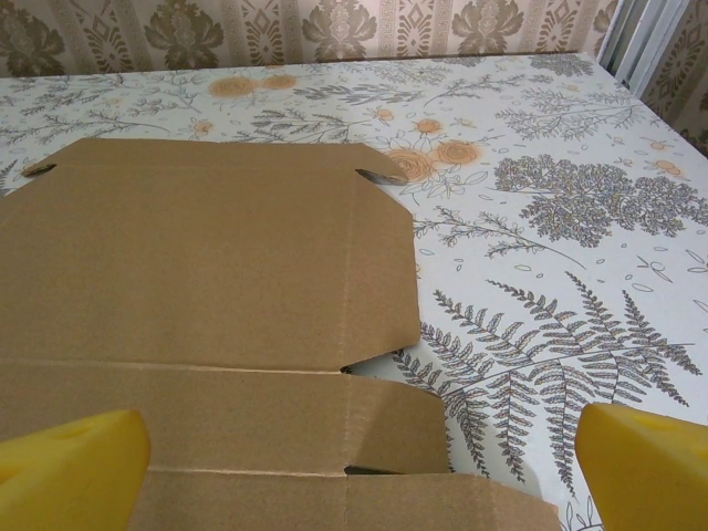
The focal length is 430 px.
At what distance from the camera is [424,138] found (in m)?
0.32

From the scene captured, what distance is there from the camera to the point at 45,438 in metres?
0.08

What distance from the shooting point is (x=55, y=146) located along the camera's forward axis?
308 mm

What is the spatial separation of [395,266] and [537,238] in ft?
0.28

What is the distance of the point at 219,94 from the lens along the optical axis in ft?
1.19

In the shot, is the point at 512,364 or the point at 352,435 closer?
the point at 352,435

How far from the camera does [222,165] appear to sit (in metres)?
0.27

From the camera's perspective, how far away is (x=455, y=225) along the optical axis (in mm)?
253

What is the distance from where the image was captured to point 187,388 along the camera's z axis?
164 mm

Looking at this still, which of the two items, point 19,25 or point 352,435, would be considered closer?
point 352,435

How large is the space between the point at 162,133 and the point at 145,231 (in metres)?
0.13

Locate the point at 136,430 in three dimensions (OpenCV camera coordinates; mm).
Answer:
(-47, 35, 90)

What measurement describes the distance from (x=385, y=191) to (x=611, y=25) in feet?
1.09

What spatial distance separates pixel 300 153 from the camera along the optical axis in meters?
0.29

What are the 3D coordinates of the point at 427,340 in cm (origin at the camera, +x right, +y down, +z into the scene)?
(3.2, 3.5, 20.0)

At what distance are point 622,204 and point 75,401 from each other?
0.997 ft

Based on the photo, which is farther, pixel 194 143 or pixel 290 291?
pixel 194 143

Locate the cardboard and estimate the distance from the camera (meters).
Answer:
[360,478], 0.139 meters
